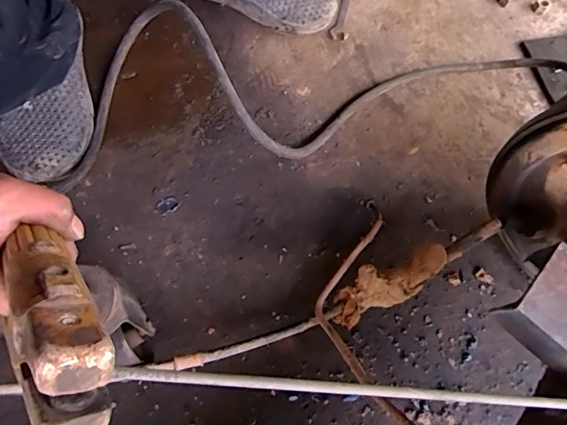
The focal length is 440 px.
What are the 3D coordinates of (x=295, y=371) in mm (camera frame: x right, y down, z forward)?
(12, 164, 460)

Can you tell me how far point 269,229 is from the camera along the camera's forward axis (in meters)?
0.514

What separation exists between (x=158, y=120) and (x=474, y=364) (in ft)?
1.535

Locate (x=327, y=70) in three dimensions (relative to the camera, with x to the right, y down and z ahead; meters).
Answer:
(0.061, -0.199, 0.599)

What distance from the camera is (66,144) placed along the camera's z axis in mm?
496

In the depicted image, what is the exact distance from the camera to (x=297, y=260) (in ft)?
1.649

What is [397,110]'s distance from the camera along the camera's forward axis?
0.583 metres

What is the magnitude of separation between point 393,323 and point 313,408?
0.399ft

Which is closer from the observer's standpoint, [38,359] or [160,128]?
[38,359]

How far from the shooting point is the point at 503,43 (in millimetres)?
641

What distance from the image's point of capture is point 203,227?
20.16 inches

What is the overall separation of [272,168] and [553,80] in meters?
0.427

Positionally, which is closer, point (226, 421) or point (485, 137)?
point (226, 421)

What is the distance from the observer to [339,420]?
1.447 feet

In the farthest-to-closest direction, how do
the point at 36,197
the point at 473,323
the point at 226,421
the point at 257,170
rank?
the point at 257,170 → the point at 473,323 → the point at 226,421 → the point at 36,197

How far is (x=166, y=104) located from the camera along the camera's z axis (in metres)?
0.572

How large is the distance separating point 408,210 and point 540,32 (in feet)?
1.269

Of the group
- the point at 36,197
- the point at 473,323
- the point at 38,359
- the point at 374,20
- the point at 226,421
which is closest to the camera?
the point at 38,359

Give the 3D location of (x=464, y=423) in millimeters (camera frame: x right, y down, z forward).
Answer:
(182, 211, 444)

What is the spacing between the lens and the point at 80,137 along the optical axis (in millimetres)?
510

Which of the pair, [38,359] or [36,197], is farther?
[36,197]

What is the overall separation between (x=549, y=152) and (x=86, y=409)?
36.9 cm

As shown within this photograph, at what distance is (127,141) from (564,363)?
0.493 metres
